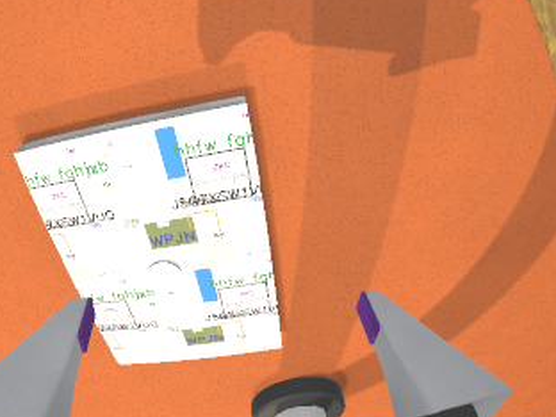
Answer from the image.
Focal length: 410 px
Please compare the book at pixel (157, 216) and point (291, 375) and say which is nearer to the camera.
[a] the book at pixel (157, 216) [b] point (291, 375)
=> a
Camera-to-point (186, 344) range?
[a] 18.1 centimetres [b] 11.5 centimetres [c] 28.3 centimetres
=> c
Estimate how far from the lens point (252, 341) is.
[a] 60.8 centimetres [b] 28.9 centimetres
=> b
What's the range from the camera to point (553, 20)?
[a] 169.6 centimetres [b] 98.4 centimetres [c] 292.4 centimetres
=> b
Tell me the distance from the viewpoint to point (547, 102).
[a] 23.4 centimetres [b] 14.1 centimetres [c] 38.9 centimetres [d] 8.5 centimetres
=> a
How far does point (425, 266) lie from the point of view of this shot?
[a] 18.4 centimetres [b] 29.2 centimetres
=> b
